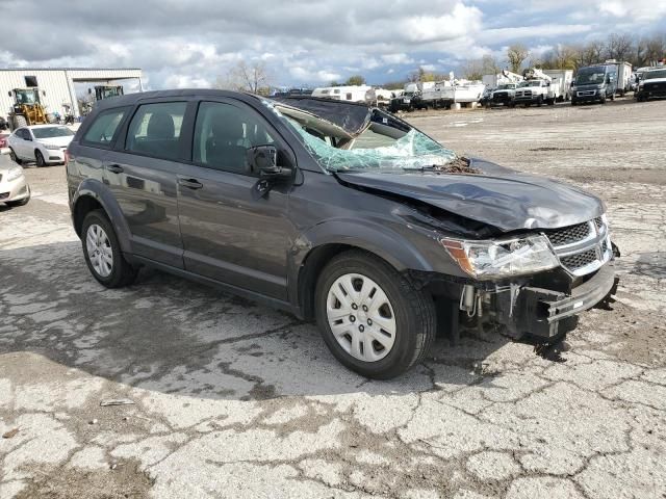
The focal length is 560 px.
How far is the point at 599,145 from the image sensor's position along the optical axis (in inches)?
584

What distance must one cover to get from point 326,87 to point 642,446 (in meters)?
40.4

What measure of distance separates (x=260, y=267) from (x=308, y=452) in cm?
147

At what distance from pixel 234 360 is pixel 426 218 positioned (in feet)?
5.52

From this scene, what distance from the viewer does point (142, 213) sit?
484 centimetres

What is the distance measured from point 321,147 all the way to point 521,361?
1.93 metres

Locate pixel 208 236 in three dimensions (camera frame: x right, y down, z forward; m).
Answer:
(-0.93, -0.10, 4.23)

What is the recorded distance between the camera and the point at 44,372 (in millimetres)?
3846

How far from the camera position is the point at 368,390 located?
3.37 meters

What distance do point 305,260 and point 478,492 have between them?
1.71m

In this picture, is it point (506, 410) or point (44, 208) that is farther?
point (44, 208)

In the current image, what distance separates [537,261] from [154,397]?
2.38 metres

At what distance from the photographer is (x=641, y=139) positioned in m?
15.3

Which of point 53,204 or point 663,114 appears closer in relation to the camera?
point 53,204

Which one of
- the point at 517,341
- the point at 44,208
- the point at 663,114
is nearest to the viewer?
the point at 517,341

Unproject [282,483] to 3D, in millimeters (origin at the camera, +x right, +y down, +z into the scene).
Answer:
(-232, 1079, 2596)

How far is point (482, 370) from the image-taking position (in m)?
3.54

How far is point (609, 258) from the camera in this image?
11.8 feet

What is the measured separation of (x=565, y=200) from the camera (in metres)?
3.46

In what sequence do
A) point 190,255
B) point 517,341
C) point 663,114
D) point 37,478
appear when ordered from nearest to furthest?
1. point 37,478
2. point 517,341
3. point 190,255
4. point 663,114

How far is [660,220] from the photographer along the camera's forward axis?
679cm

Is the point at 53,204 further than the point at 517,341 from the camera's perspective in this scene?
Yes

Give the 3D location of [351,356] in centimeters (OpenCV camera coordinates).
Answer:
(11, 67, 352)
